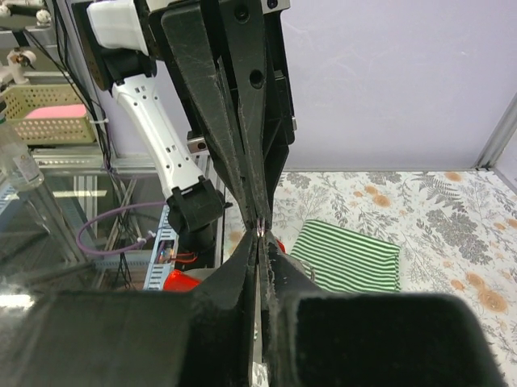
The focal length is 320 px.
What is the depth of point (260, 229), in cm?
14.5
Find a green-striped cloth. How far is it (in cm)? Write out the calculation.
Location: (352, 262)
Edge pixels: (293, 246), (398, 279)
Apparent size = √((398 - 293)² + (279 - 246)²) = 110 px
Physical size ≈ 19.3 cm
Distance from the camera = focal length × physical size / apparent size = 320 × 19.3 / 110 = 56.1 cm
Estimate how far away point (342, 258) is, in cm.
58.3
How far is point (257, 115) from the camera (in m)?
0.164
